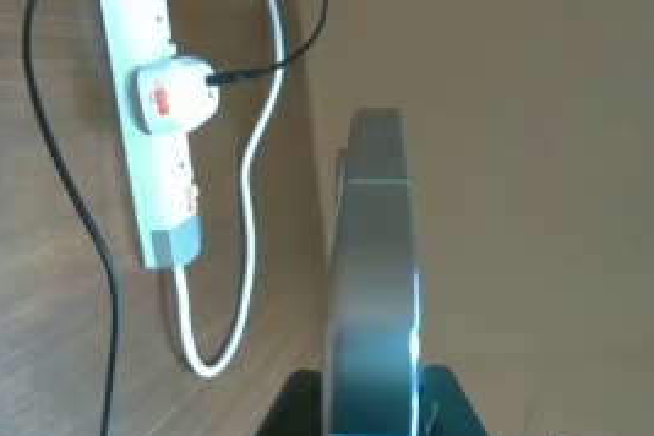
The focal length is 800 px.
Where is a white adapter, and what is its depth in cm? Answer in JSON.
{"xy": [167, 101], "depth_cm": 52.2}
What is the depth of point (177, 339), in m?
0.600
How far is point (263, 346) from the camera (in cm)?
76.0
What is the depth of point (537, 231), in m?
0.920
